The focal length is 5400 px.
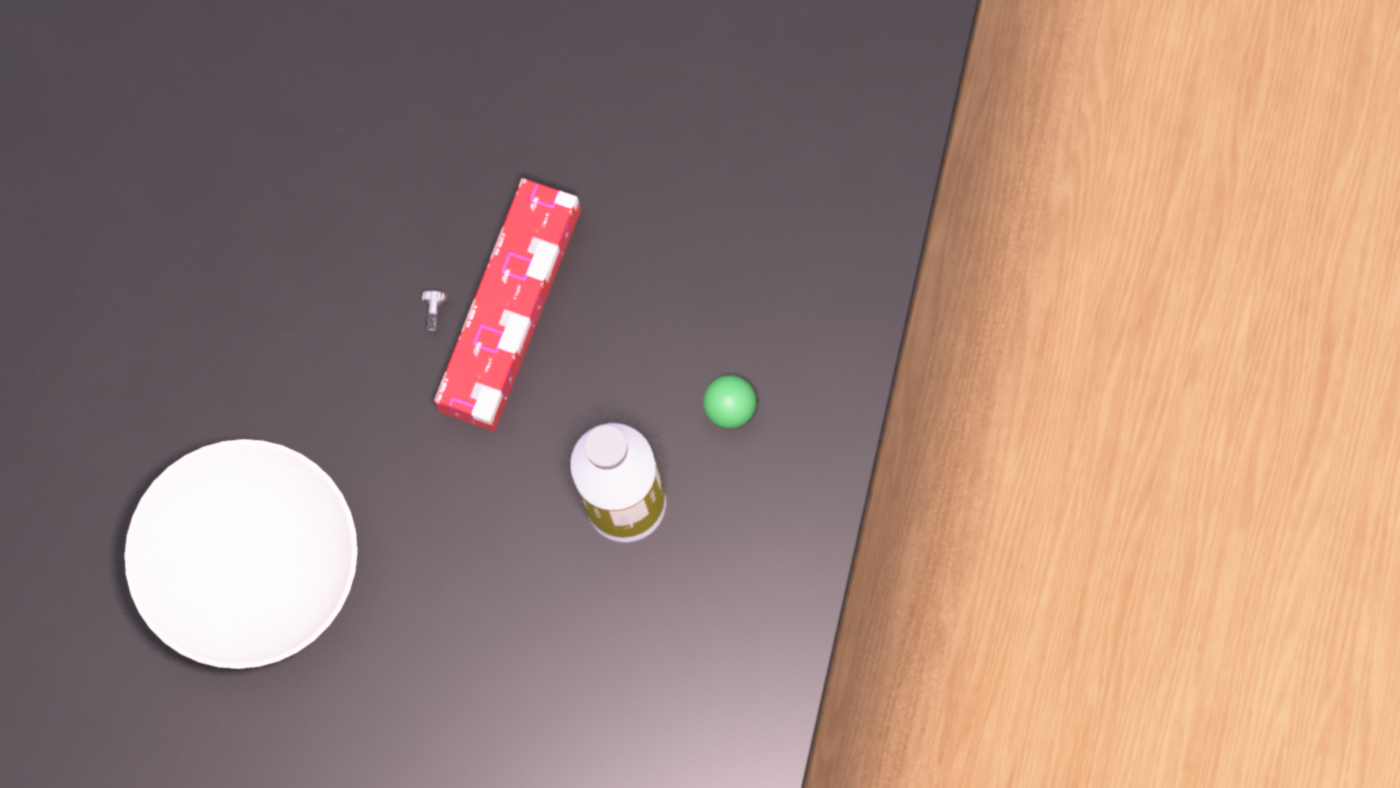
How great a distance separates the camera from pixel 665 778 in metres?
4.018

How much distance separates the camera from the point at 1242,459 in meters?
4.815

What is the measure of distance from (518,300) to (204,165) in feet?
0.911

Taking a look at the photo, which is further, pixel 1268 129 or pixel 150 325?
pixel 1268 129

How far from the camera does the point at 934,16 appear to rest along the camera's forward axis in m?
4.146

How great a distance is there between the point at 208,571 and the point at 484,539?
0.210 metres

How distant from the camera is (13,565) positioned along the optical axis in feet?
13.416

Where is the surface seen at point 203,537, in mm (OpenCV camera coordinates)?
(-375, 108, 4080)

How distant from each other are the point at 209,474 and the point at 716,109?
0.478m

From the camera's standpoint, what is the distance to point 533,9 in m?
4.169

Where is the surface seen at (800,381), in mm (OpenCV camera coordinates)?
(76, -9, 4084)

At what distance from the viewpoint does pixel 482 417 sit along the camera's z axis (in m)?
4.056

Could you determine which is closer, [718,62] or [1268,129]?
[718,62]

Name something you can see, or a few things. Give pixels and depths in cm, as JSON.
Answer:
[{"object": "bolt", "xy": [433, 307], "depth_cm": 410.2}, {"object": "ball", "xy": [729, 401], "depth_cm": 404.3}]

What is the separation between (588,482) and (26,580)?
46.3cm

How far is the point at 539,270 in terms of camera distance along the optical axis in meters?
4.080

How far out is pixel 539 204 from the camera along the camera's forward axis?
409.2 centimetres
